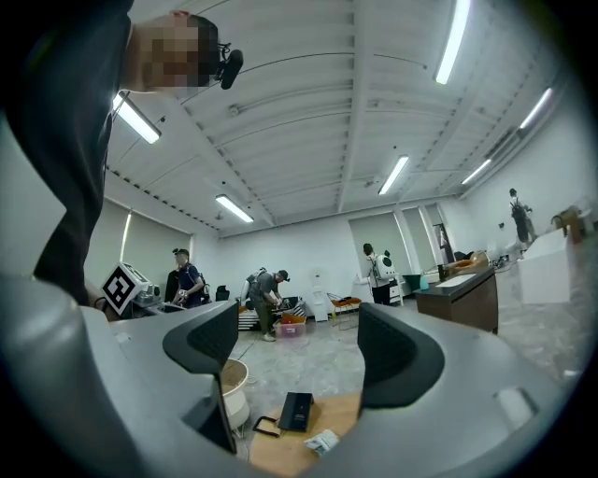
whats closer to the camera point (x=326, y=117) or point (x=268, y=256)
Answer: Point (x=326, y=117) and point (x=268, y=256) differ in depth, and the closer of them is point (x=326, y=117).
whats closer to the camera point (x=399, y=202) or point (x=299, y=349)
Answer: Point (x=399, y=202) and point (x=299, y=349) differ in depth, and the closer of them is point (x=299, y=349).
whats closer to the camera point (x=258, y=294) or point (x=287, y=298)
Answer: Point (x=258, y=294) and point (x=287, y=298) differ in depth, and the closer of them is point (x=258, y=294).
distance camera point (x=246, y=261)
In m, please.
Answer: Point (x=246, y=261) is at a depth of 3.89 meters.
